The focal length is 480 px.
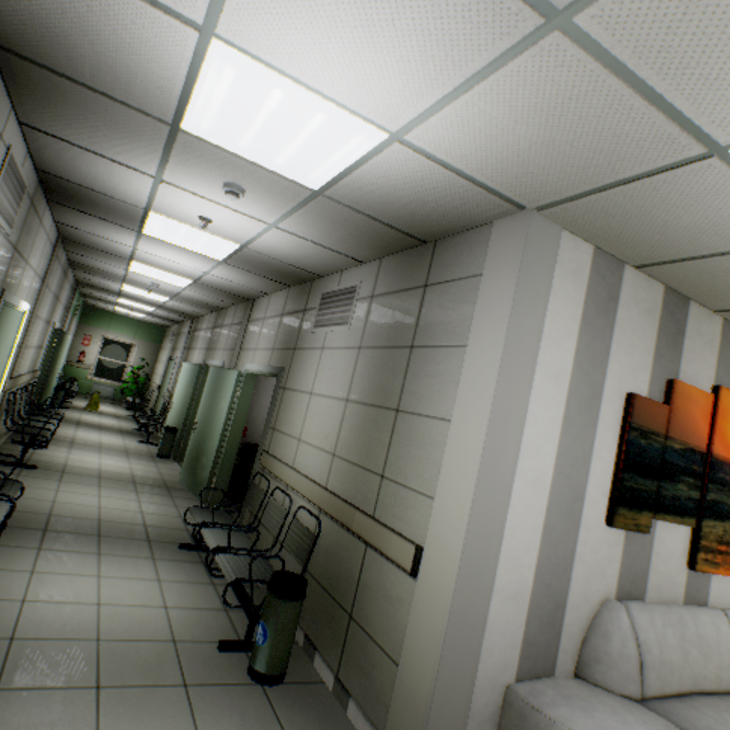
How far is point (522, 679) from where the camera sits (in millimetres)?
3012

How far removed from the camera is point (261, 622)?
3336 millimetres

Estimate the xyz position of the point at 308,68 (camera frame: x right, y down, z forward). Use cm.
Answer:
(-26, -133, 208)

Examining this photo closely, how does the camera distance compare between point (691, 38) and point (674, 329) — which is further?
point (674, 329)

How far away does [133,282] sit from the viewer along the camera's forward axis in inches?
367

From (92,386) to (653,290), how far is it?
60.3ft

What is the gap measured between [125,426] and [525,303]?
41.7 feet

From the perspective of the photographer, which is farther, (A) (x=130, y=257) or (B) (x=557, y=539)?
(A) (x=130, y=257)

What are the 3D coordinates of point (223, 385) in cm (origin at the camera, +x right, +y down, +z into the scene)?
(-229, 31, 767)

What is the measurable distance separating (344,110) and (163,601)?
391 centimetres

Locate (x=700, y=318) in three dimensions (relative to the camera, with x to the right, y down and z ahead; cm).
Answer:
(257, -37, 387)

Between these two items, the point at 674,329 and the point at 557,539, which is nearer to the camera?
the point at 557,539

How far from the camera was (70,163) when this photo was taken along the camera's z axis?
382 cm

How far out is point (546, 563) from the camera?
3.09 m

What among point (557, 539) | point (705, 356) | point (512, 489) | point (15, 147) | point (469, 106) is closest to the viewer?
point (469, 106)

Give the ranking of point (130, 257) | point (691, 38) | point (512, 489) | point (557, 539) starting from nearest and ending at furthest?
point (691, 38) → point (512, 489) → point (557, 539) → point (130, 257)

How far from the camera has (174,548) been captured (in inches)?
203

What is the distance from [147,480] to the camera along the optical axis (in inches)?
304

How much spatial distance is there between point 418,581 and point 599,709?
1.12 metres

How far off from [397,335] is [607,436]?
1.62m

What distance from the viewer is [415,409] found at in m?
3.43

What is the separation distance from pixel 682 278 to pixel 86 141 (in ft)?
14.2

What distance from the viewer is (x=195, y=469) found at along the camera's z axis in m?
7.71
